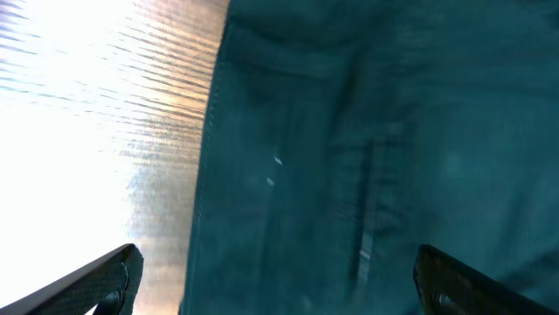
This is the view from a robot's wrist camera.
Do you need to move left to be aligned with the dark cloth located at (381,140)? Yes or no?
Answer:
no
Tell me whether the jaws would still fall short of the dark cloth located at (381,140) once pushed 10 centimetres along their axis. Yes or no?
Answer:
no
